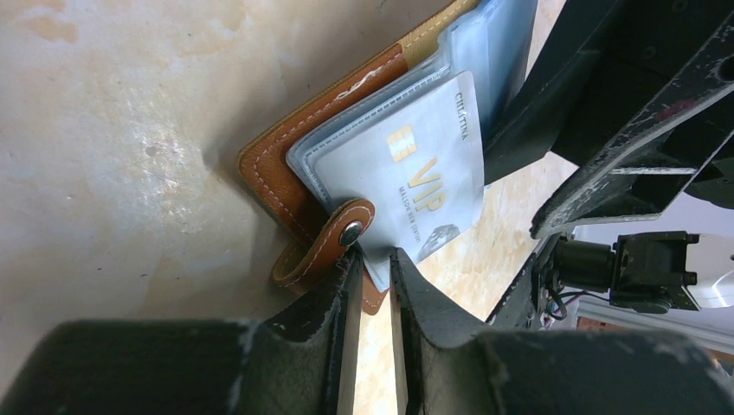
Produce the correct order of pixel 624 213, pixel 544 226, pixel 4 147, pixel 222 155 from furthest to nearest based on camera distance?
pixel 624 213 → pixel 544 226 → pixel 222 155 → pixel 4 147

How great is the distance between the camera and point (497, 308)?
338 mm

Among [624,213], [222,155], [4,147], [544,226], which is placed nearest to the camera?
[4,147]

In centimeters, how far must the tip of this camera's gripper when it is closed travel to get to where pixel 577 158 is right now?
11.9

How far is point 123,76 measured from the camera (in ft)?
0.268

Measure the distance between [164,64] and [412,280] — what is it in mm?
83

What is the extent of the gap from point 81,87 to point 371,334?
5.61 inches

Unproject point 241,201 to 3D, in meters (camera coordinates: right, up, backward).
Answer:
(-0.039, 0.002, -0.110)

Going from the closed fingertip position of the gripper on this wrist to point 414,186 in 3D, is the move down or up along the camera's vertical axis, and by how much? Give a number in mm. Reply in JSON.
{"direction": "up", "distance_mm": 27}

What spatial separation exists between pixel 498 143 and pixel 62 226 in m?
0.135

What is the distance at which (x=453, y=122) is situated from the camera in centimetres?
12.3

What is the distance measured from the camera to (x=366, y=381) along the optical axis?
17.6cm

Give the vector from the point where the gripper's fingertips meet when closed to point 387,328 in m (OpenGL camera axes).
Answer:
(0.007, -0.040, -0.036)

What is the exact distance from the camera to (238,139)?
106 mm

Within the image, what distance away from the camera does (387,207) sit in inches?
5.16

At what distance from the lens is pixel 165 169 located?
91 mm

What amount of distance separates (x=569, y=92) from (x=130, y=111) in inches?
6.39

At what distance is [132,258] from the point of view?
87mm

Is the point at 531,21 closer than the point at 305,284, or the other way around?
the point at 305,284

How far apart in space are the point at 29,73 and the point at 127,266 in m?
0.043

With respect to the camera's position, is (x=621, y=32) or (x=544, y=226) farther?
(x=621, y=32)

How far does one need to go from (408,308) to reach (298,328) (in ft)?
0.087

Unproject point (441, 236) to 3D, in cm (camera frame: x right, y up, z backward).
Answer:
(2.9, -1.2, -16.0)

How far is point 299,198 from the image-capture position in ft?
0.384

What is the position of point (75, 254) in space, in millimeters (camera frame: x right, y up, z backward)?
(-63, -10, -78)

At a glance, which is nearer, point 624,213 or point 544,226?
point 544,226

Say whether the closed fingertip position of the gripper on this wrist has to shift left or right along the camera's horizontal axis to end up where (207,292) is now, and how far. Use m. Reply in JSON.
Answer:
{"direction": "left", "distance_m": 0.046}
